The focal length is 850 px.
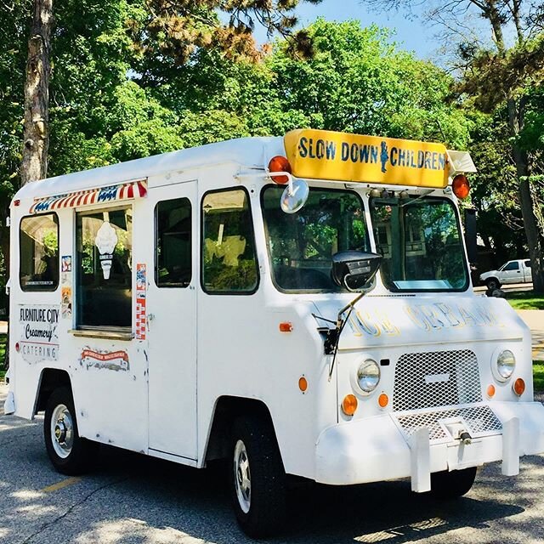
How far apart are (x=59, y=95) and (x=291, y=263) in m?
17.3

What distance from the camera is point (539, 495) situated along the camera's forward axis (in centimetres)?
650

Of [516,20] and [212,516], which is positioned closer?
[212,516]

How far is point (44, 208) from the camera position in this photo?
7.96 meters

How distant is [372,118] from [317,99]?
8.08 feet

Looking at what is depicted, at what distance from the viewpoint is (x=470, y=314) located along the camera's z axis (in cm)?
584

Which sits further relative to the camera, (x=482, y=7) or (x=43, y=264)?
(x=482, y=7)

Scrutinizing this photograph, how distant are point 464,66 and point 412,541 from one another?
14.6 meters

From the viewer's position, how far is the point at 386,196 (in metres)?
6.14

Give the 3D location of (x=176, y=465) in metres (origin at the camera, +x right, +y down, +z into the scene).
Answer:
(-0.90, 1.82, 7.98)

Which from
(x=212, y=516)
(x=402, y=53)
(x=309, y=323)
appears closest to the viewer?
(x=309, y=323)

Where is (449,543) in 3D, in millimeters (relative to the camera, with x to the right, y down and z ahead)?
(1122, 1719, 5367)

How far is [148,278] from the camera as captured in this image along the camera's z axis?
21.6 ft

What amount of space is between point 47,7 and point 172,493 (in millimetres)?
11306

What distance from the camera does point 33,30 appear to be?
50.0 feet

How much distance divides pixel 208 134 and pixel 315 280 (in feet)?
63.6

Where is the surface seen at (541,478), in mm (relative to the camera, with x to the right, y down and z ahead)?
(2222, 1704, 6980)

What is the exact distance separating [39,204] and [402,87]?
30239 mm

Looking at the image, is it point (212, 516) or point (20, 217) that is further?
point (20, 217)

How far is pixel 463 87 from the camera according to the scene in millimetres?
17047

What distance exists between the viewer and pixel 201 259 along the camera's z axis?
6.09 metres

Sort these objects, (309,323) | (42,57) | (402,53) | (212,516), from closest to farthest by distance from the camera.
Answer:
(309,323) → (212,516) → (42,57) → (402,53)

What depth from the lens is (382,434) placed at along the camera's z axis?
5102mm
